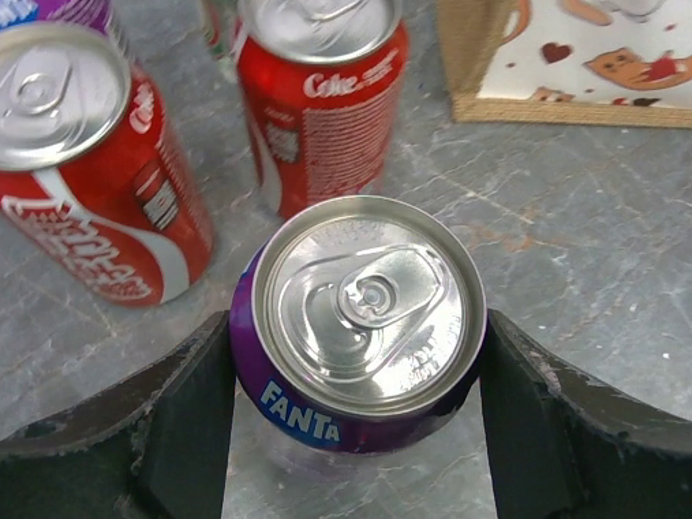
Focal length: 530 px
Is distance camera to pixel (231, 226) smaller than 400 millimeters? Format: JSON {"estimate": true}
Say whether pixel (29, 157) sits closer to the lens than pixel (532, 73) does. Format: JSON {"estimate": true}
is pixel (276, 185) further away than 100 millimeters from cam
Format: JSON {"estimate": true}
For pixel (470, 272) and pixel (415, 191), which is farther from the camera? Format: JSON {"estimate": "pixel (415, 191)"}
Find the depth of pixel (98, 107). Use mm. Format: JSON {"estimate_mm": 158}
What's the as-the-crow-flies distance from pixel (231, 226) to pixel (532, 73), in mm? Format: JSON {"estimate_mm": 177}
